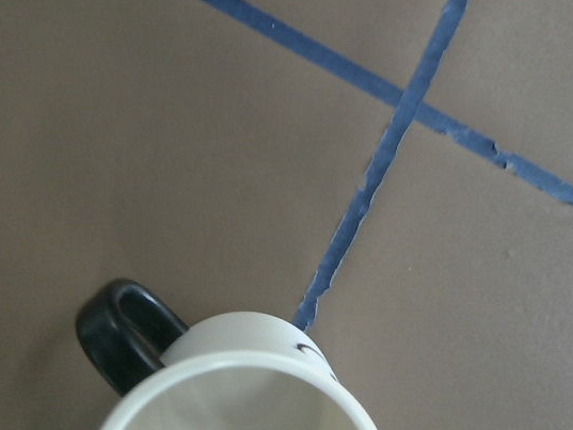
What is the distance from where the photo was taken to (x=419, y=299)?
0.801ft

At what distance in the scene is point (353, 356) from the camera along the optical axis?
0.24 meters

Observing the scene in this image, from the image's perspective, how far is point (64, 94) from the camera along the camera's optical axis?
230 millimetres

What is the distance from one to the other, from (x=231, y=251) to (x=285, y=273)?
0.093ft

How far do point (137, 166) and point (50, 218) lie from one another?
46mm

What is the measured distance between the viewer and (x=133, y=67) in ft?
0.76

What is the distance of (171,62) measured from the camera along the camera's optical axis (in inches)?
9.17

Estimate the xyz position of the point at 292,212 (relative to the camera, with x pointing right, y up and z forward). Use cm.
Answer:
(0.3, 0.1, 23.9)

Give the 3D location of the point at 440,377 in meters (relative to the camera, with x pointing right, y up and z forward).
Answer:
(0.077, -0.081, 0.246)

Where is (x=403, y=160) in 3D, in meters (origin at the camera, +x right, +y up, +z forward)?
(0.058, 0.027, 0.242)

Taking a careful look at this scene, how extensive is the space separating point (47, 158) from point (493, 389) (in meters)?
0.24

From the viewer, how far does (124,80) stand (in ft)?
0.76

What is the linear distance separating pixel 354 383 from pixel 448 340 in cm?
5.1

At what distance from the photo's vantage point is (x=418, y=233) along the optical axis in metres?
0.24

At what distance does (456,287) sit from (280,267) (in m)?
0.09

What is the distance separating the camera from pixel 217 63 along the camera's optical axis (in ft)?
0.77

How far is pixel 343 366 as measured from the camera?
243mm

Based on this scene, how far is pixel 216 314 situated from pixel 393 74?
0.14 metres
